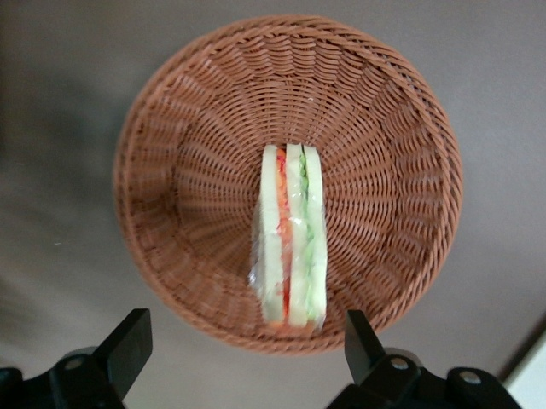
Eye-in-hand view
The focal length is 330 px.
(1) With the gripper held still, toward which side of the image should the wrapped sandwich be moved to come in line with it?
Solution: Left
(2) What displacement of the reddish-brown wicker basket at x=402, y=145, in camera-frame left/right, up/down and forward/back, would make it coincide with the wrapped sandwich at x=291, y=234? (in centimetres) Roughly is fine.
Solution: Left 10 cm, down 8 cm and back 4 cm
